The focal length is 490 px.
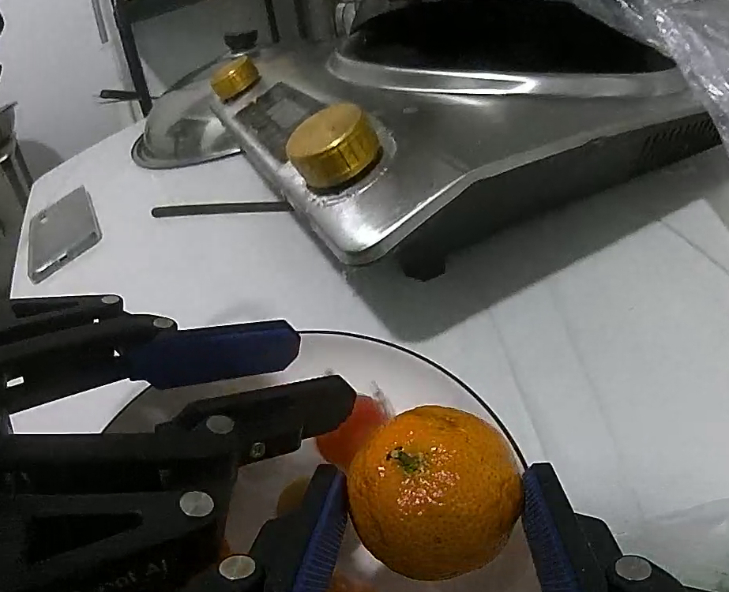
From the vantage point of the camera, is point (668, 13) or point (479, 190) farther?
point (668, 13)

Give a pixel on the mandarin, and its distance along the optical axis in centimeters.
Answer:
[437, 503], 9.7 centimeters

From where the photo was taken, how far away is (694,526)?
11.5 cm

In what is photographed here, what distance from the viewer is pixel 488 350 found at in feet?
0.704

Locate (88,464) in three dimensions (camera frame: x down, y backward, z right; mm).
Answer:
(33, -86, -59)

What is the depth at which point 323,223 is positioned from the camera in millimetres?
201

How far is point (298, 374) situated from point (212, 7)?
1109 millimetres

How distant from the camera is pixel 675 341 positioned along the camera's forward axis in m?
0.196

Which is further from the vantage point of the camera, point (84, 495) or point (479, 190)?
point (479, 190)

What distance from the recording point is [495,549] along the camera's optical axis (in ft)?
0.322

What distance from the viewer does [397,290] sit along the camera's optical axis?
0.256 metres

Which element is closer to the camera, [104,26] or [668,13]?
[668,13]

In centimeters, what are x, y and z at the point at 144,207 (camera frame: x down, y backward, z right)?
(-8.3, -40.6, -20.0)

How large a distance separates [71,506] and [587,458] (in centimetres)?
17.0

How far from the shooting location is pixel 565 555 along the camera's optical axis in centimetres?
7.4

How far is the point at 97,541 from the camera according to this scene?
0.243ft

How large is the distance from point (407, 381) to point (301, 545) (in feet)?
0.313

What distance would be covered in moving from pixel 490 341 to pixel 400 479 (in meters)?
0.128
